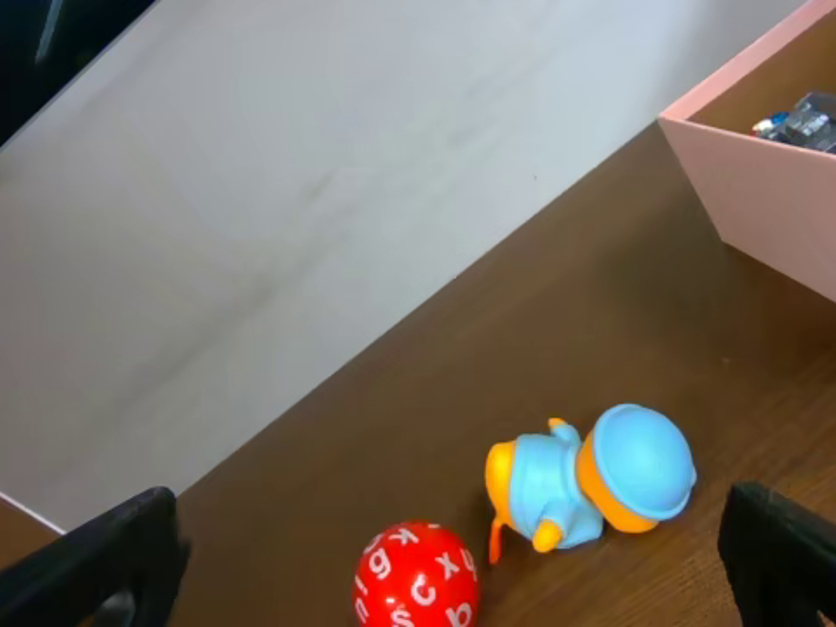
> Which should a helper touch first if told to work through the objects from left to right in this photo, the red ball at (415, 573) or the blue-orange duck toy at (566, 481)?
the red ball
> If a tool must reach the blue-orange duck toy at (566, 481) from the side facing the red ball at (415, 573), is that right or left, from the camera's view?
left
